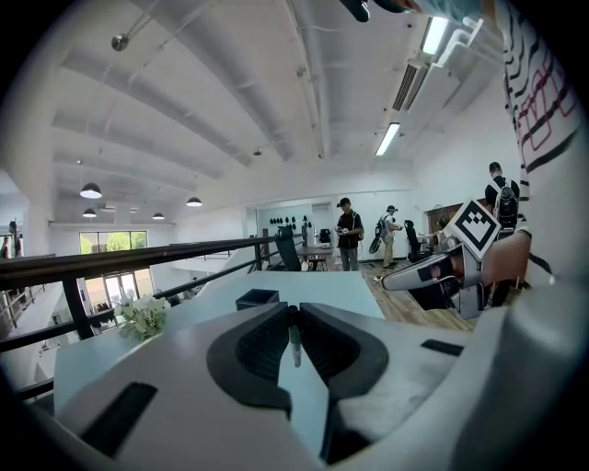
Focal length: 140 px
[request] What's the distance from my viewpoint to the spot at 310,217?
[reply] Roughly 233.1 inches.
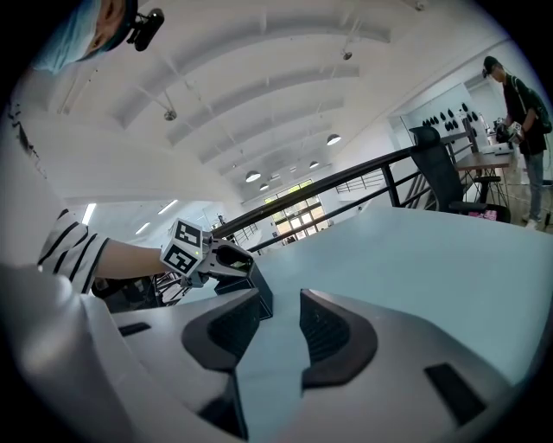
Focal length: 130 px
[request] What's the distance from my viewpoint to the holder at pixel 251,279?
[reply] Roughly 10.2 inches.
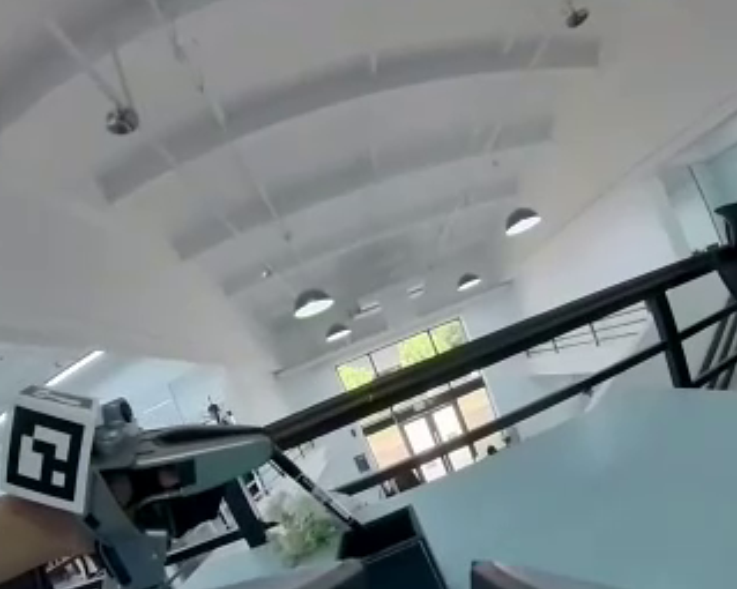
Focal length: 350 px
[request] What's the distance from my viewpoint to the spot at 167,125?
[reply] Roughly 117.3 inches.
